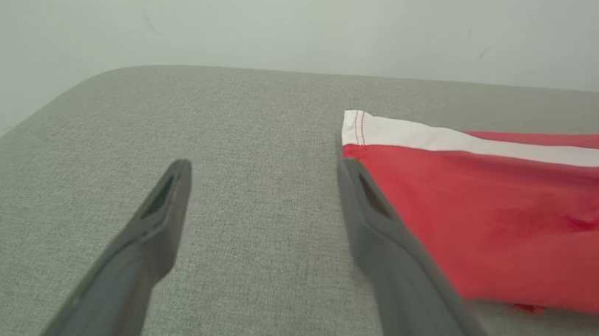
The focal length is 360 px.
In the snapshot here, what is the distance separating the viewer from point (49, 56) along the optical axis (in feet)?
2.151

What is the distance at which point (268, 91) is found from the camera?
0.415m

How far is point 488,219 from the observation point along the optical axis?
0.241 metres

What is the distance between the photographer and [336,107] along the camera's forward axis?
1.247ft

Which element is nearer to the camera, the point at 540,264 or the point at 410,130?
the point at 540,264

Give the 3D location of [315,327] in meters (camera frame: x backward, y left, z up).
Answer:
(-0.198, -0.008, -0.086)

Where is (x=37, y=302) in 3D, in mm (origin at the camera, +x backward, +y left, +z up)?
(-192, 153, -79)

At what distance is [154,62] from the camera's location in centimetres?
65.6

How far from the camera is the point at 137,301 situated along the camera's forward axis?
7.0 centimetres

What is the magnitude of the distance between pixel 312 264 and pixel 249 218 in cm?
5.4

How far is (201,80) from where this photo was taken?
0.441 meters

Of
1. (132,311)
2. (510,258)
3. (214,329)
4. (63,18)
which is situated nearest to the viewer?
(132,311)

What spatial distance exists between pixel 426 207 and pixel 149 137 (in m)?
0.242

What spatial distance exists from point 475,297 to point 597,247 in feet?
0.281

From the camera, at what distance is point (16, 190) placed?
0.865ft

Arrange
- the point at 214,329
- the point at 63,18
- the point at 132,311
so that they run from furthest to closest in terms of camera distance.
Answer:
the point at 63,18
the point at 214,329
the point at 132,311

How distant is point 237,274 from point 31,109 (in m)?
0.769

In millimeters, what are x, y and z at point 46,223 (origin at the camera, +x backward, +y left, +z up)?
(-237, 180, -40)

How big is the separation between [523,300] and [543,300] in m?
0.010

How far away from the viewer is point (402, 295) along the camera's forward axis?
0.244 feet

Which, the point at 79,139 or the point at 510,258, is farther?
the point at 79,139

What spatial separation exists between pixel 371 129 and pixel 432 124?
0.292 feet
